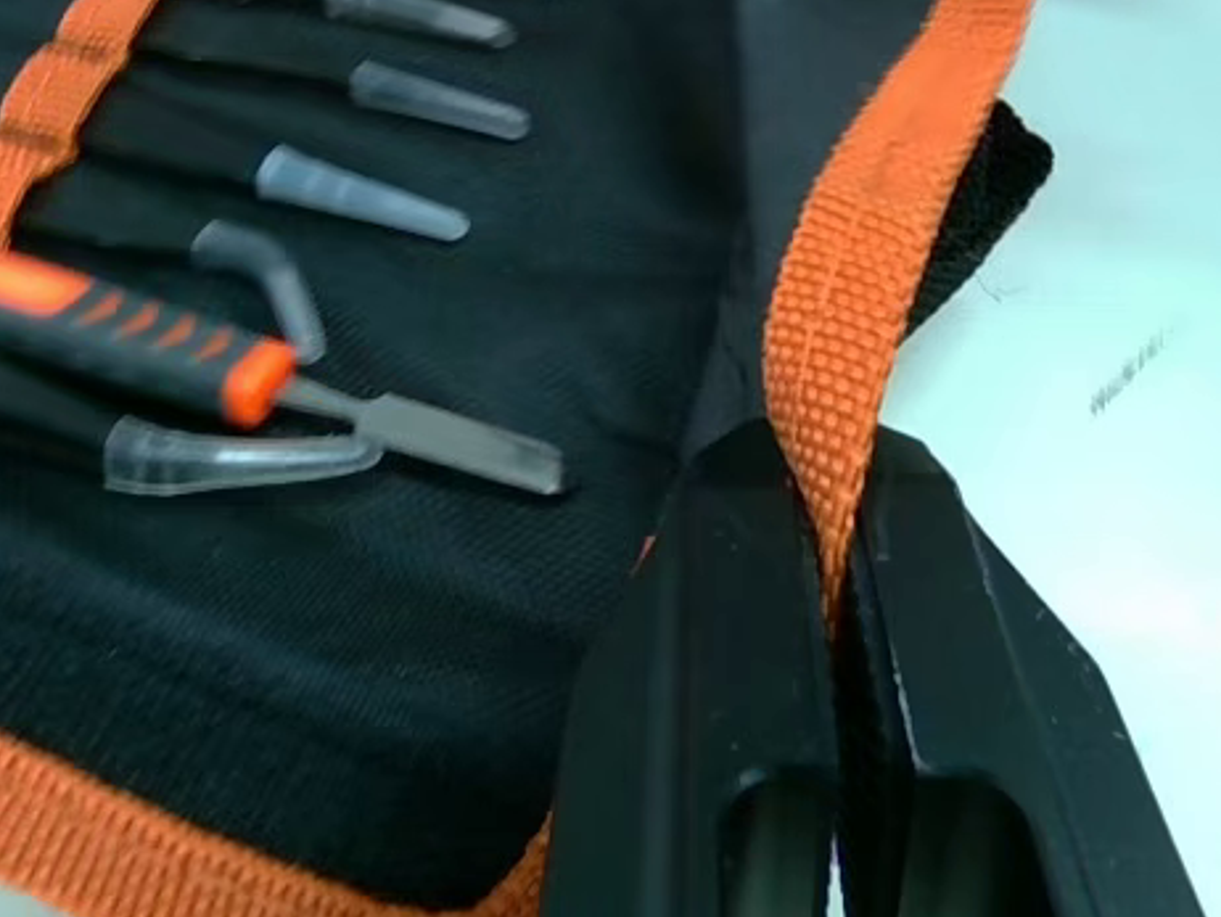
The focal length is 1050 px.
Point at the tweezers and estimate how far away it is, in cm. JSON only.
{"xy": [424, 101], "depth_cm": 14.1}
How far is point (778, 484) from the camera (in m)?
0.07
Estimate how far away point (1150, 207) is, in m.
0.14
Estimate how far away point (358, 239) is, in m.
0.13
